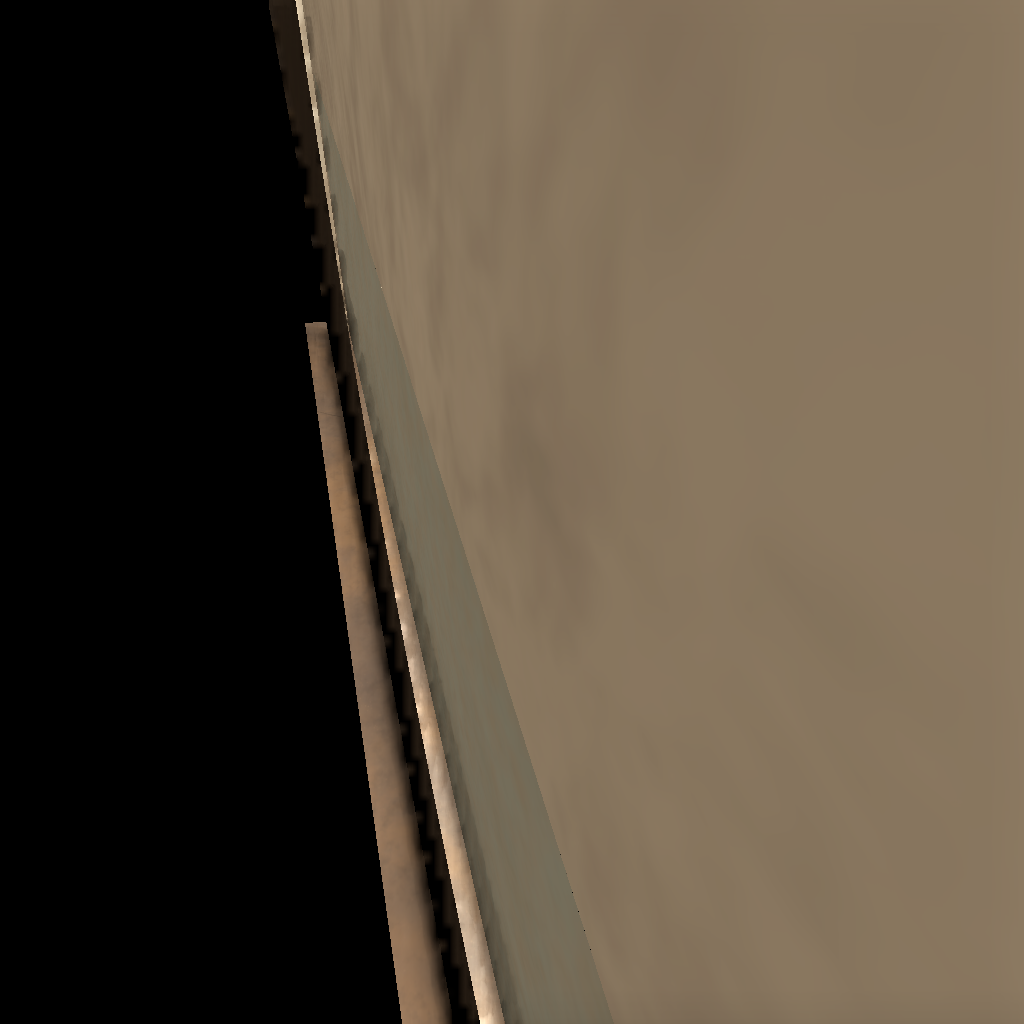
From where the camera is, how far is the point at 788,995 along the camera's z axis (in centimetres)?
15.5

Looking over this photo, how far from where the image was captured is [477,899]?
1.137 metres

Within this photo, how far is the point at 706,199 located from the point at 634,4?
2.69 inches

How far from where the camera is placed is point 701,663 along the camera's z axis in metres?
0.168

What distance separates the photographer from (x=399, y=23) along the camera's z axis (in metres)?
0.413

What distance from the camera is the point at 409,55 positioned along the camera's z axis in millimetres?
400

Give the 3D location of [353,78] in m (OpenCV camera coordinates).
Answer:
(-0.236, -0.647, 0.735)

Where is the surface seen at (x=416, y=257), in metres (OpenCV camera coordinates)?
(-0.100, -0.266, 0.516)

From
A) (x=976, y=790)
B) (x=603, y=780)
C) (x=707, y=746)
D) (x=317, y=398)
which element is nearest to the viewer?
(x=976, y=790)

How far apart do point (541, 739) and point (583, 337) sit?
0.988 ft

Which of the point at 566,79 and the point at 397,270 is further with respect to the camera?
the point at 397,270

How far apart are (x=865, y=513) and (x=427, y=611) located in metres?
1.034

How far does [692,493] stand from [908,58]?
10.3cm

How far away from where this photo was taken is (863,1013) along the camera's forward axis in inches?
5.04

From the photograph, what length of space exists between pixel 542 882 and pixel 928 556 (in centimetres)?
50.1

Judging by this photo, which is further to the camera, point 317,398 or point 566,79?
point 317,398

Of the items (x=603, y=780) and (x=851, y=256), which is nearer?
(x=851, y=256)

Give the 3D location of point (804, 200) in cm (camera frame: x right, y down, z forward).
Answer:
(6.2, -6.7, 10.5)

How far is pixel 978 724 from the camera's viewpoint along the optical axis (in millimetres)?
91

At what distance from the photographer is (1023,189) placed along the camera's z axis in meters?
0.073

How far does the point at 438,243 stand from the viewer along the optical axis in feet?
1.365

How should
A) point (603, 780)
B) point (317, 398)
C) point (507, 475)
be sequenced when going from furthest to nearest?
point (317, 398) → point (507, 475) → point (603, 780)

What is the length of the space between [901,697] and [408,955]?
1.375 meters
